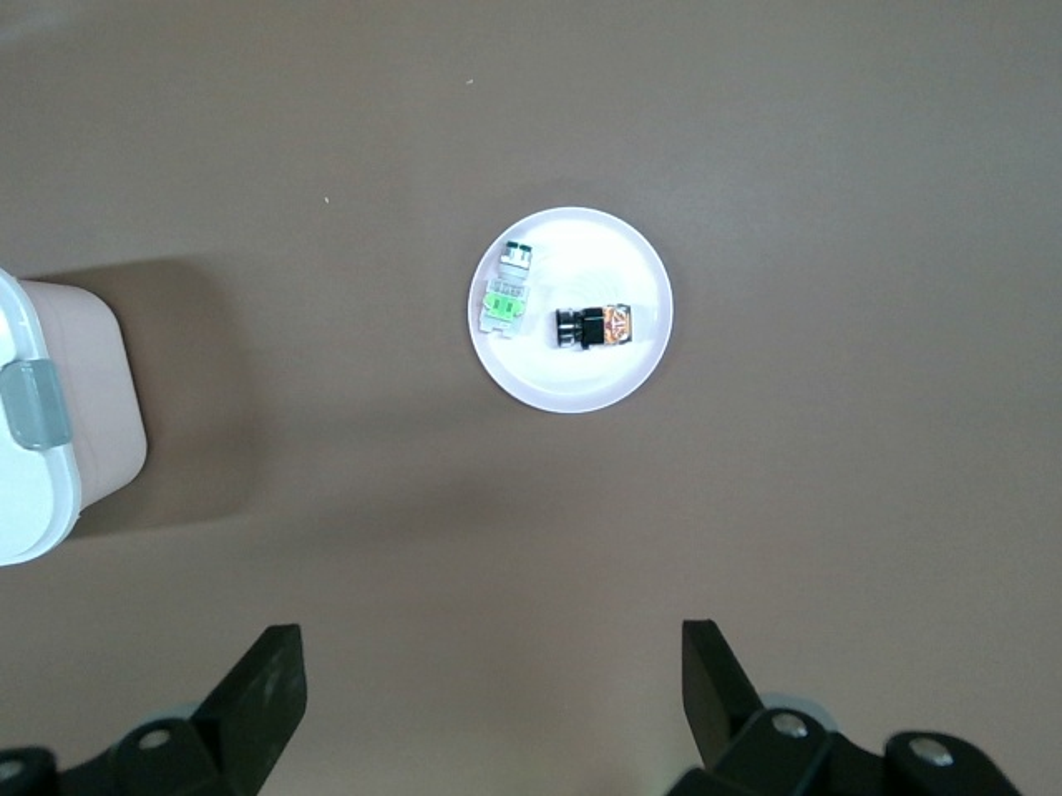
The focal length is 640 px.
What's the actual width across the pink plate? No need to be exact. Don't use digits.
=> Nineteen centimetres
Distance of the orange switch from the lens? No need to be exact. Don't use digits.
=> Fifty-seven centimetres
How far would I have to move to get from the pink plate at (573, 378) to the orange switch at (594, 324) in a straight line? No need to be exact. Don't use digits.
=> Six centimetres
